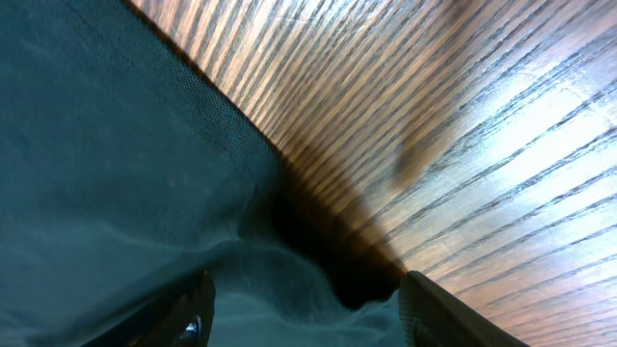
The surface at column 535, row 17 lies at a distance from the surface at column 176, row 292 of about 4.1 inches.
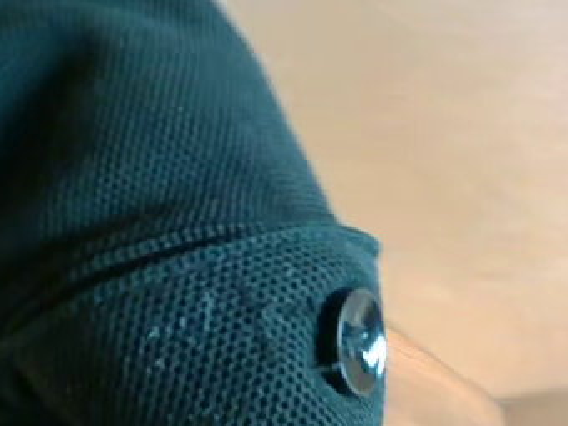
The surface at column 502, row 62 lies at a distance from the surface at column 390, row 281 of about 13.6 inches.
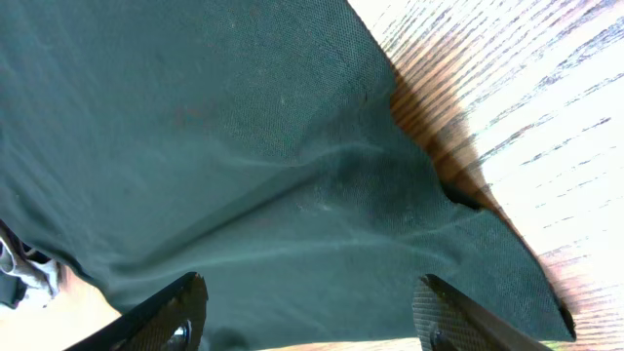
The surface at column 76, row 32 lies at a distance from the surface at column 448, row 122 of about 8.8 inches.
